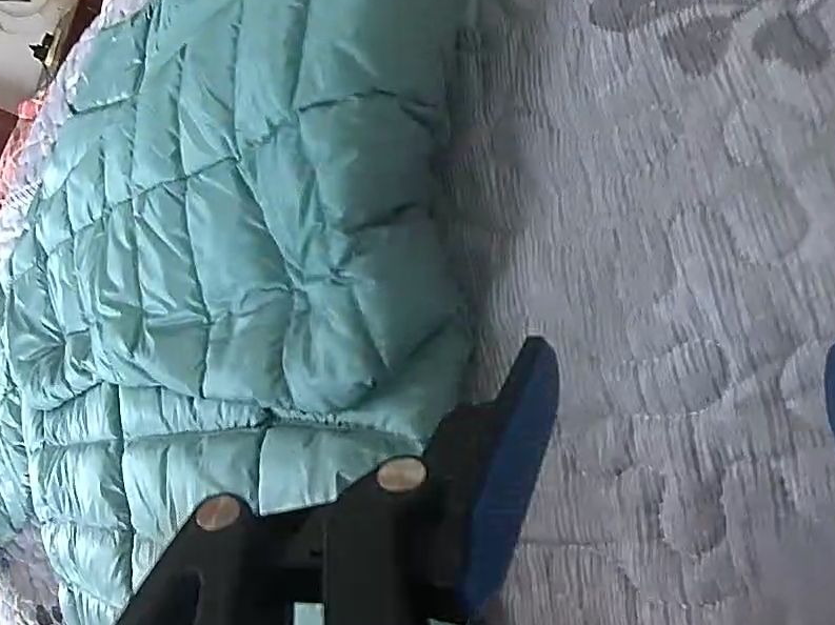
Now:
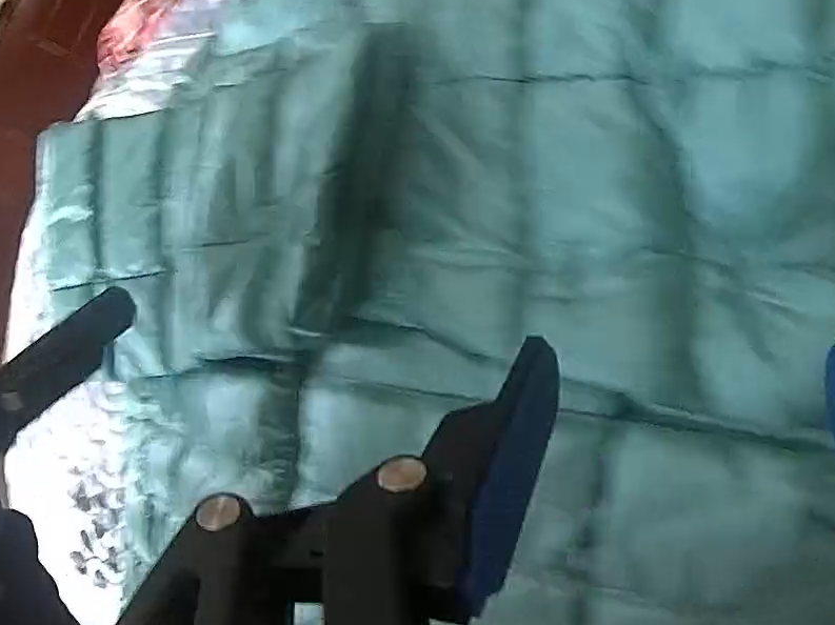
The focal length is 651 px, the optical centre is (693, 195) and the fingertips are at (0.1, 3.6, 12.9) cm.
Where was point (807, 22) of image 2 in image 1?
[285, 86]
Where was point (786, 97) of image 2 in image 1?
[281, 152]
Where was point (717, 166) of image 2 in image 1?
[273, 215]
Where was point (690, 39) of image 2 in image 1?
[241, 120]
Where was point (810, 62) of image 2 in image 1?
[285, 119]
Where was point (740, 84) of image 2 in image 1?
[269, 147]
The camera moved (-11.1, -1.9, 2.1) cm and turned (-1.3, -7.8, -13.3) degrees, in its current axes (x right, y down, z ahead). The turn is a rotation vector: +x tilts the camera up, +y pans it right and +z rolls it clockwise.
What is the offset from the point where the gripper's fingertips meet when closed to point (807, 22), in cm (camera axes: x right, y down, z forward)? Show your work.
Match in image 1: (285, 86)
Lens distortion: too large to triangulate
Estimated depth ≈ 15.5 cm
Right of the camera ≈ 2.8 cm
Down from the camera ≈ -4.3 cm
From the fingertips = (right, down, depth) - fingertips = (2.8, -4.3, 15.5) - (0.1, 3.6, 12.9) = (2.7, -7.9, 2.6) cm
If I closed now, would that point be between the fingertips? no
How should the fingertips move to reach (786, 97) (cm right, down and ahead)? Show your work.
Match in image 1: (281, 152)
Lens distortion: too large to triangulate
Estimated depth ≈ 15.6 cm
Right of the camera = (x - centre x) · depth / focal length = (786 - 693) · 15.6 / 651 = 2.2 cm
Down from the camera = (y - centre y) · depth / focal length = (97 - 195) · 15.6 / 651 = -2.3 cm
From the fingertips = (right, down, depth) - fingertips = (2.2, -2.3, 15.6) - (0.1, 3.6, 12.9) = (2.1, -5.9, 2.7) cm
If I closed now, would that point be between the fingertips? no
